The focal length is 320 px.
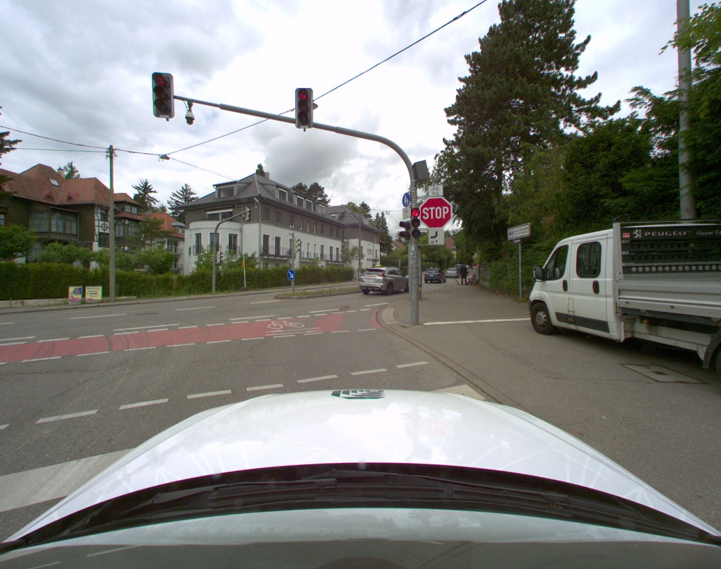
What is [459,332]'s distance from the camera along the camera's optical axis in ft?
25.6

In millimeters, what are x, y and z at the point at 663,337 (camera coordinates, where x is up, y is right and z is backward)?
(-760, 4420, -4846)

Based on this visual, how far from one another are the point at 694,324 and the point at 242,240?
121 ft

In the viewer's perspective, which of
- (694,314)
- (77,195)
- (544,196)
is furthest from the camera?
(77,195)

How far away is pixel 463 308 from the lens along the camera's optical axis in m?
11.8

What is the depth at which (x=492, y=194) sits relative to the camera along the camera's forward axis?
19650 mm

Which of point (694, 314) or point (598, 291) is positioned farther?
point (598, 291)

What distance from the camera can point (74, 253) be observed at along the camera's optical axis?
99.2 feet

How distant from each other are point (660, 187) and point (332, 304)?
11082 millimetres

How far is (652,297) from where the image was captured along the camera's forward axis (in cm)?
455

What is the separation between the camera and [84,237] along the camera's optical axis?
40683 mm

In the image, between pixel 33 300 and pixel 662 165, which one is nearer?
pixel 662 165

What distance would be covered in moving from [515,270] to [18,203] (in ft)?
176

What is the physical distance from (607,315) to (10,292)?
28229 millimetres

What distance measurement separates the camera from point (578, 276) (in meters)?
6.12

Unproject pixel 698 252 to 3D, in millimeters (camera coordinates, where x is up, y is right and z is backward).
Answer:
(499, 5276, -5144)

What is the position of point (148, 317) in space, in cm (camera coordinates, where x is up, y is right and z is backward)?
(-112, -749, -1119)

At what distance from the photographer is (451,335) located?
7.39 metres

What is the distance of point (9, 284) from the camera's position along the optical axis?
18.6 meters

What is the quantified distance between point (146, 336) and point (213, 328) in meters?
1.48

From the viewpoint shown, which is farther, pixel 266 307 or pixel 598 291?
pixel 266 307

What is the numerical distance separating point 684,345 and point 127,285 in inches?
1062

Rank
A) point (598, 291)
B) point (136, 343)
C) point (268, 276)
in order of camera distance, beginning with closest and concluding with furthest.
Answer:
point (598, 291), point (136, 343), point (268, 276)
